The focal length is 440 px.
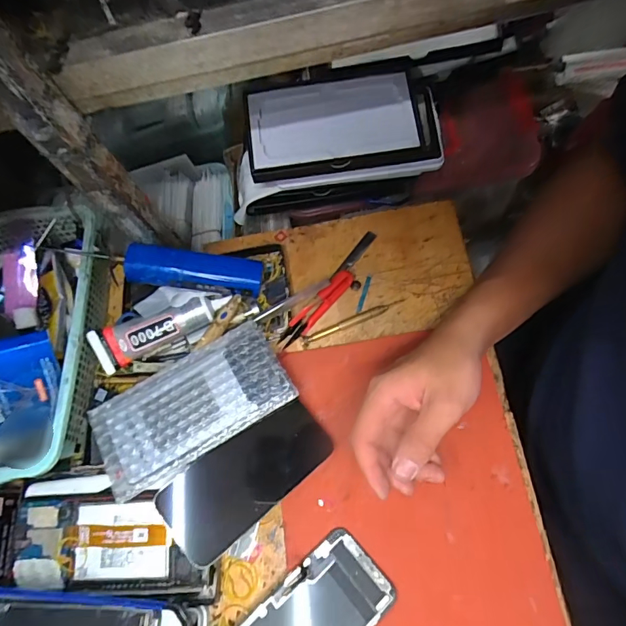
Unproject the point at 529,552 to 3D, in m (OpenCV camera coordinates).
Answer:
(0.169, 0.188, 0.345)

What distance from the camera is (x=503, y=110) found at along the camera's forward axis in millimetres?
523

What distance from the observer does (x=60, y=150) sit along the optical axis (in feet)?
1.043

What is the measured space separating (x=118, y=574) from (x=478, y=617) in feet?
0.933

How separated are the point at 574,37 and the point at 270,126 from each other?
0.397m

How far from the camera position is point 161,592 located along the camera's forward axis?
0.353 m

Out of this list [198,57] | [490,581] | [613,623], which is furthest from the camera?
[613,623]

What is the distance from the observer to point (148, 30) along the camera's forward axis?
0.972ft

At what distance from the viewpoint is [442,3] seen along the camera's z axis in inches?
11.09

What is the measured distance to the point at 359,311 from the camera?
1.453 ft

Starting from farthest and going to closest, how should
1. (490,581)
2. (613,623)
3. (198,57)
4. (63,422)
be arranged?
(613,623), (63,422), (490,581), (198,57)

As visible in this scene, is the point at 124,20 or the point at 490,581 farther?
the point at 490,581

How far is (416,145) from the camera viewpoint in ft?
1.425

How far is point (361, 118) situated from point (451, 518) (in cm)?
38.3

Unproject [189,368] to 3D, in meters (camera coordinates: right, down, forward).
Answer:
(-0.114, 0.051, 0.409)

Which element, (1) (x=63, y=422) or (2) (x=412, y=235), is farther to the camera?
(2) (x=412, y=235)

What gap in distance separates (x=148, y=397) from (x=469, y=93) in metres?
0.473

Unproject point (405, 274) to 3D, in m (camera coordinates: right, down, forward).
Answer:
(0.094, -0.040, 0.450)

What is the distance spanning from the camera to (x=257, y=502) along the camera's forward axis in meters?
0.365

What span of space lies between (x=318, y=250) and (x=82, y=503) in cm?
32.2

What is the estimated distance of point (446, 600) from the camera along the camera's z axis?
342 millimetres

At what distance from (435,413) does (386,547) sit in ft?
0.424

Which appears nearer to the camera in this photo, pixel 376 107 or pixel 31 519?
pixel 31 519
